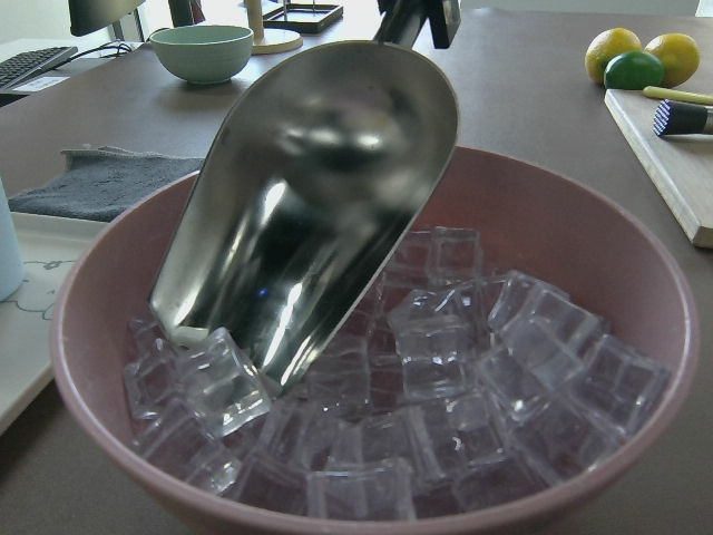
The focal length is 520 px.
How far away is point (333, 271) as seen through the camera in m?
0.191

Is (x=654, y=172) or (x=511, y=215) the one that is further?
(x=654, y=172)

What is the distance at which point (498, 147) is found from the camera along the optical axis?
1.663ft

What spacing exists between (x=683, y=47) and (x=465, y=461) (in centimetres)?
68.7

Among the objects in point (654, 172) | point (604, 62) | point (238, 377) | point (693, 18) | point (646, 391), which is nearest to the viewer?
point (646, 391)

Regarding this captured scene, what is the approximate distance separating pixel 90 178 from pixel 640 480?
1.457ft

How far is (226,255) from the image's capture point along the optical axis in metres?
0.199

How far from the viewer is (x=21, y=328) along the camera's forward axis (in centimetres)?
29.3

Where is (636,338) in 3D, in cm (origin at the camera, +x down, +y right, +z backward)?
(2.4, 10.1, -18.7)

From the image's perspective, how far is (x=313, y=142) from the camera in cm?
21.0

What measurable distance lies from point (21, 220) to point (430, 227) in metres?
0.309

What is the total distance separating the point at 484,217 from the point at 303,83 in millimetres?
107

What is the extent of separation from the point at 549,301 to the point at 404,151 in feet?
0.258

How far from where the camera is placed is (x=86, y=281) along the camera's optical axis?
179mm

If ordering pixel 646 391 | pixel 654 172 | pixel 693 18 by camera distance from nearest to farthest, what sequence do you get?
pixel 646 391 < pixel 654 172 < pixel 693 18

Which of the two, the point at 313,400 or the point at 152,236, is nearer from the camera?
the point at 313,400

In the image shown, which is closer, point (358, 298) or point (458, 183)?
point (358, 298)

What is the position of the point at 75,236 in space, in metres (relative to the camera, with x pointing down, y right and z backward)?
(-0.024, -0.202, -0.372)

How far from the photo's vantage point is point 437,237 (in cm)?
25.5

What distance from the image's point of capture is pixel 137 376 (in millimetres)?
179

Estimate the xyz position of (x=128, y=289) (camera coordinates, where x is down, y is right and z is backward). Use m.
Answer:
(0.007, -0.089, -0.203)

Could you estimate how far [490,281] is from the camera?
0.726 ft
